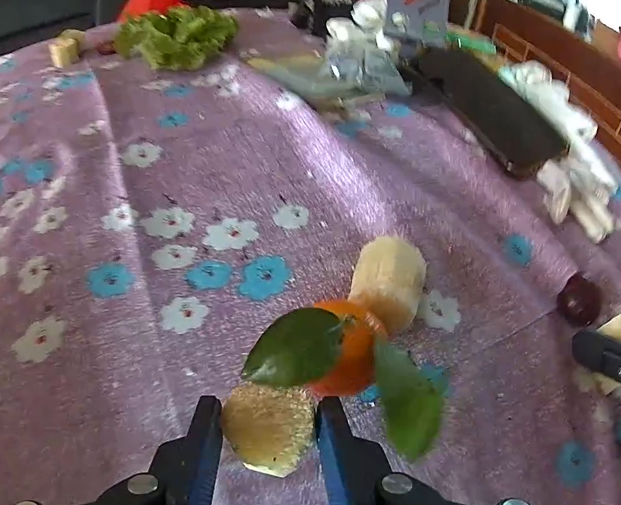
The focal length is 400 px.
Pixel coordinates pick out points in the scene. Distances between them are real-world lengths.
pixel (383, 118) ↔ pixel (28, 191) distance	25.9 cm
pixel (192, 47) distance from viewpoint	33.2 cm
pixel (517, 336) depth value	17.5 cm
